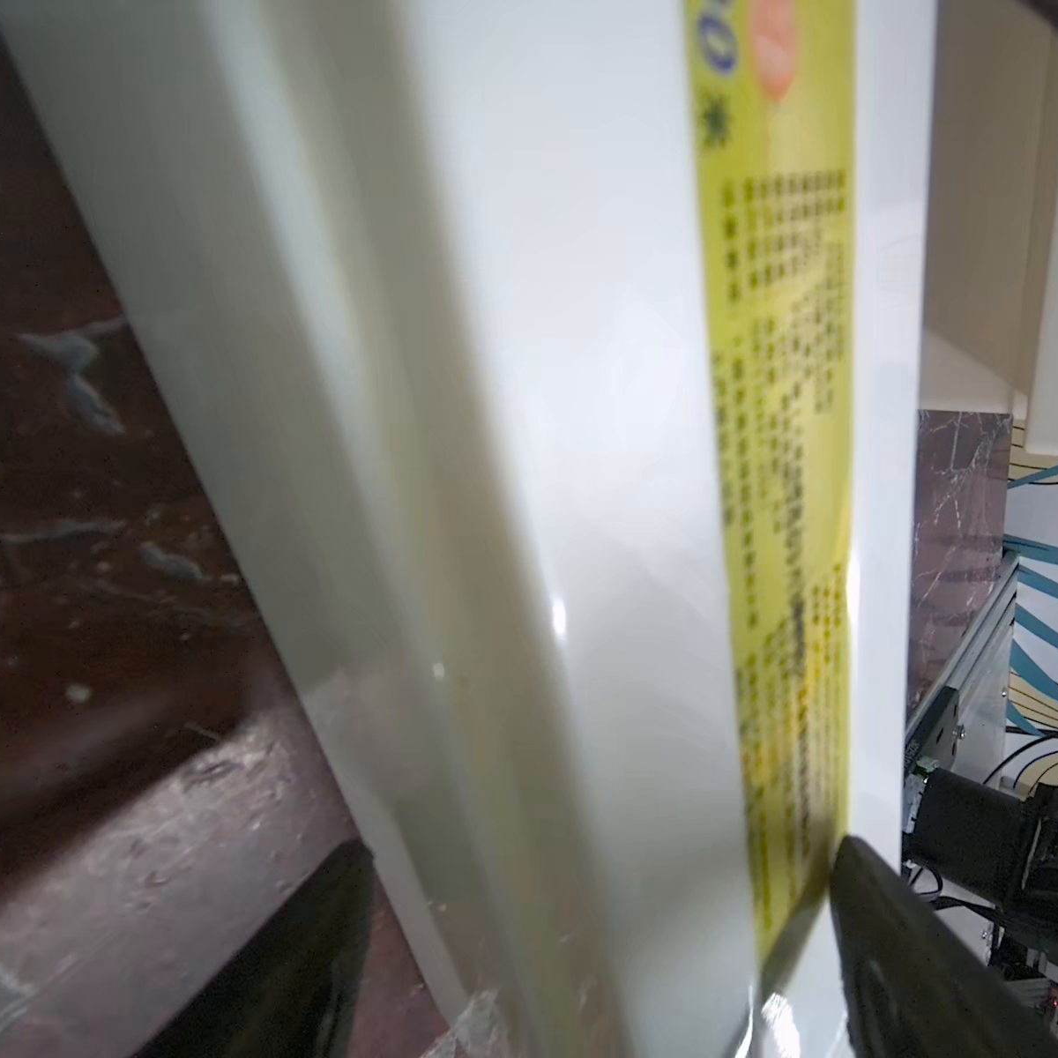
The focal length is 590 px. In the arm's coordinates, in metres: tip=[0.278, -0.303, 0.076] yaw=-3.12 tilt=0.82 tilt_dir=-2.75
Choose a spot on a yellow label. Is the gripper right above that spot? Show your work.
Yellow label: pixel (771, 49)
Spot straight below the gripper: (596, 862)
Gap right in the image ~ -0.005 m (measured in the arm's xy plane; from this camera angle, the point appears right of the landing spot)
Gap up in the image ~ 0.097 m
Image right, in the arm's axes = (cos(yaw), sin(yaw)) = (cos(-3.12), sin(-3.12)) = (-1.000, -0.022)
Image up, in the arm's axes = (-sin(yaw), cos(yaw)) = (0.022, -1.000)
Move = gap right * image right + gap up * image up = -0.005 * (-1.000, -0.022) + 0.097 * (0.022, -1.000) = (0.007, -0.097) m
New position = tip + move = (0.278, -0.303) + (0.007, -0.097) = (0.285, -0.400) m
Length of the move = sqrt(0.007**2 + (-0.097)**2) = 0.097 m
Lined up (within 0.02 m)? 0.097 >= 0.02, so no
